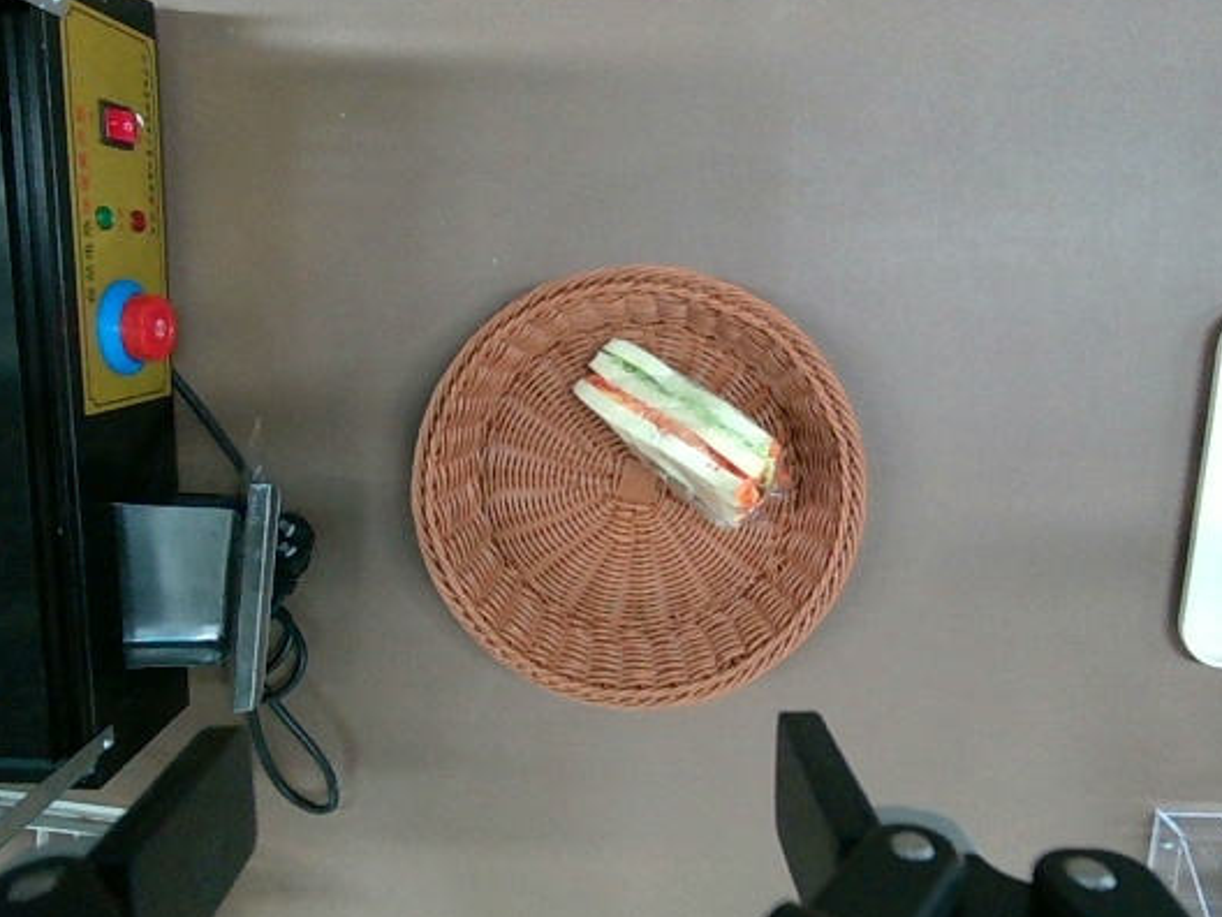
Confirm or deny: the round reddish-brown woven wicker basket at (575, 621) is wider than 40 centimeters.
(A) Yes
(B) No
Answer: (B) No
Farther one, the yellow control panel at (105, 202) or the round reddish-brown woven wicker basket at (575, 621)?
(A) the round reddish-brown woven wicker basket
(B) the yellow control panel
Answer: (A) the round reddish-brown woven wicker basket
